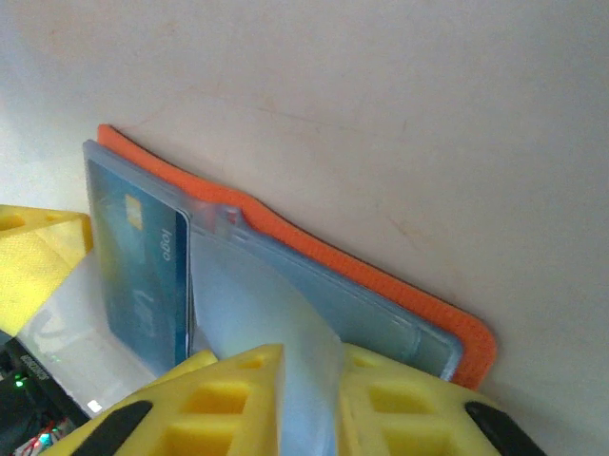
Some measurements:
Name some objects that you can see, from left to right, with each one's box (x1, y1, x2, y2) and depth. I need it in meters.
- blue bank card: [87, 154, 191, 375]; 0.126 m
- orange wallet: [98, 124, 497, 389]; 0.077 m

